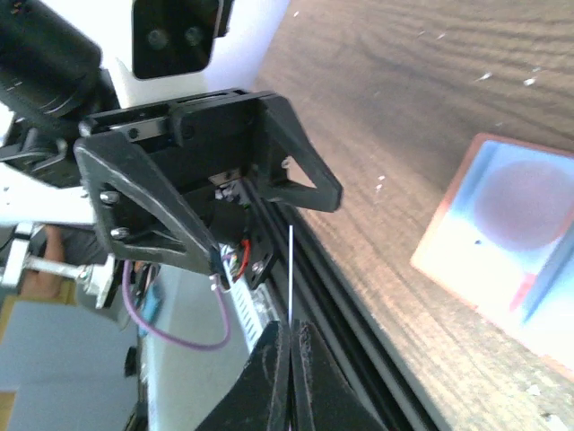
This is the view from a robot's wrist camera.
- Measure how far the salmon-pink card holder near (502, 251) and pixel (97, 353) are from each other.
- Best guess: 351 cm.
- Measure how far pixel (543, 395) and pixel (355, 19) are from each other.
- Best guess: 40 cm.
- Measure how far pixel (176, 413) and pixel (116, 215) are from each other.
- Best guess: 53 cm.
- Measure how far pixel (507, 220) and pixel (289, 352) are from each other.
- Best guess: 19 cm.
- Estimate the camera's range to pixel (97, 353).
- Around 300 cm.
